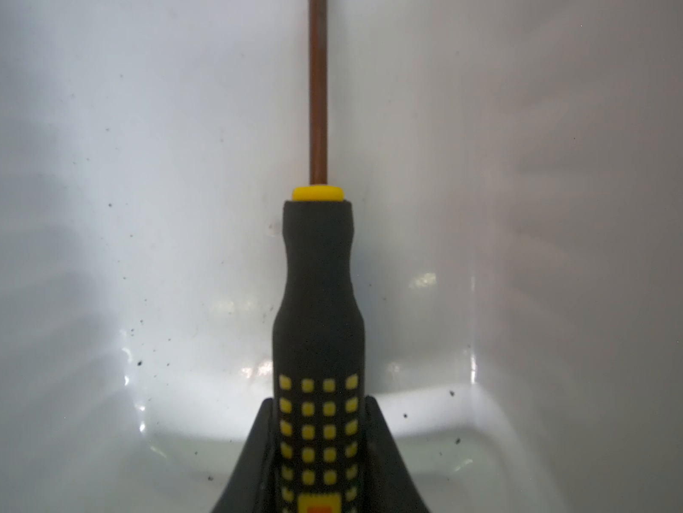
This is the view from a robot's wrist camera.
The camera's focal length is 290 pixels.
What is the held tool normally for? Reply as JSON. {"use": "turning screws"}
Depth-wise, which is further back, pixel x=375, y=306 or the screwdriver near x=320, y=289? pixel x=375, y=306
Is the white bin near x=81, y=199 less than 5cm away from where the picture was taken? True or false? false
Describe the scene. A screwdriver with a black and yellow handle and a brownish shaft is held by dark gripper fingers at the bottom of the view. Behind it is the inside of a glossy white container with small dark specks on its surface.
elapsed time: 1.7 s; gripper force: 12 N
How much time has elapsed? The elapsed time is 1.7 s.
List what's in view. Screwdriver, white container, gripper fingers, dark specks
